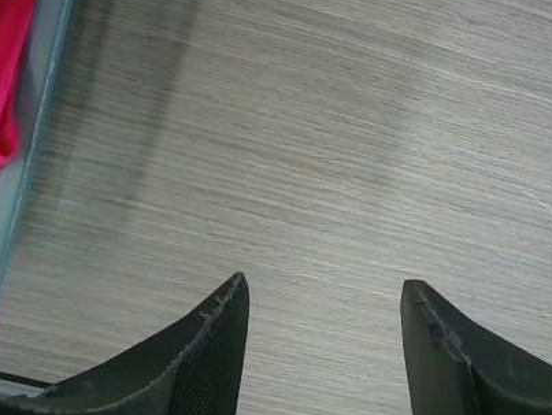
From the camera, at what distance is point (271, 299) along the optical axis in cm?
28.8

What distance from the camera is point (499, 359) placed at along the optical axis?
0.084m

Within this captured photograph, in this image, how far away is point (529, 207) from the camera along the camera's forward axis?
0.261m

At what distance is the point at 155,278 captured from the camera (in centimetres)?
29.1

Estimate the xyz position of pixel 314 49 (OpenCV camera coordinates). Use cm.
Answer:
(1.8, -7.2, 25.0)

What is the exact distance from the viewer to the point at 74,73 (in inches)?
10.34

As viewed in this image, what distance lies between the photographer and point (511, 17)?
237 millimetres

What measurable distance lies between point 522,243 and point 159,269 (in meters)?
0.190

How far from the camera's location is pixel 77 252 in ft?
0.950

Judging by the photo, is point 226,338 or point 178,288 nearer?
point 226,338

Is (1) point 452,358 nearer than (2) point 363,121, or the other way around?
(1) point 452,358

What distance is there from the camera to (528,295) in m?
0.275

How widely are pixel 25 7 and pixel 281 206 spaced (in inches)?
5.32

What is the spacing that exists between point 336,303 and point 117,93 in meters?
0.151

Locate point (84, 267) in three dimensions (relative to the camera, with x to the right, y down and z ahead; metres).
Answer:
(-0.099, 0.032, 0.292)

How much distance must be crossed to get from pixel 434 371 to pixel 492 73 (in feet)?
0.615

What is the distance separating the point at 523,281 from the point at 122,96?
22.3 centimetres

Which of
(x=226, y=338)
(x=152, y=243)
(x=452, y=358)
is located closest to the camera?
(x=452, y=358)

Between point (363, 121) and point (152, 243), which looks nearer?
point (363, 121)

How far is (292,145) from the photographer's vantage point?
263mm

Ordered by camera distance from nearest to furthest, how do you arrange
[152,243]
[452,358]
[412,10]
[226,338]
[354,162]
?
[452,358], [226,338], [412,10], [354,162], [152,243]

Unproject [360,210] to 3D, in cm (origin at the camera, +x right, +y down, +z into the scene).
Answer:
(4.3, 0.1, 27.0)

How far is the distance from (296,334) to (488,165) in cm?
13.5
